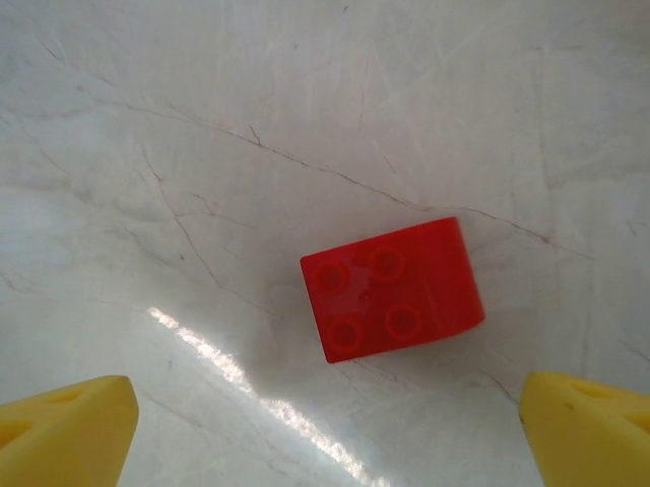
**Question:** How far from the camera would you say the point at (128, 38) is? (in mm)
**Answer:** About 147 mm.

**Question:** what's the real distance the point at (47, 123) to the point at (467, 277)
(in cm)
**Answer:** Roughly 16.3 cm.

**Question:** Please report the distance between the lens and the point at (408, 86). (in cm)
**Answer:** Close to 12.7 cm.

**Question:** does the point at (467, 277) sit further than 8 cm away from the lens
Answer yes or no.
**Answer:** Yes

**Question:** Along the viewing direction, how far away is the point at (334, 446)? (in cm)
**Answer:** It's 13.1 cm away.

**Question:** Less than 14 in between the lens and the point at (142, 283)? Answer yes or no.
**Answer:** Yes

